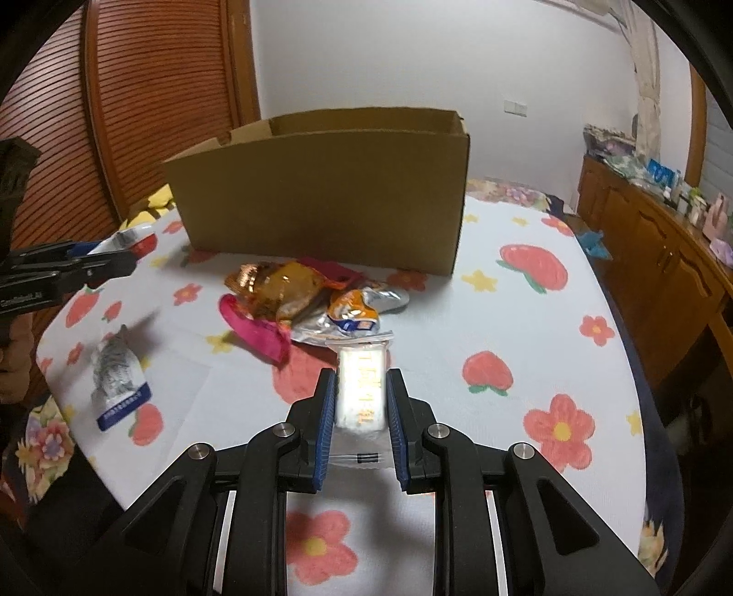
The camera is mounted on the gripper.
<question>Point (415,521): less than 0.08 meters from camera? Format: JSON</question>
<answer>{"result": false}</answer>
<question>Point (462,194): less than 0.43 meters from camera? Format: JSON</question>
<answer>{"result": true}</answer>
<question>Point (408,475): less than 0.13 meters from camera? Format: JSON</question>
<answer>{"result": true}</answer>
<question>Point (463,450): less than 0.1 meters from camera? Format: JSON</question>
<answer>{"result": true}</answer>
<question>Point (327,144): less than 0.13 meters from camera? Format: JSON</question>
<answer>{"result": false}</answer>
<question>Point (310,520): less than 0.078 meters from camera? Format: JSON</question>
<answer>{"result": false}</answer>
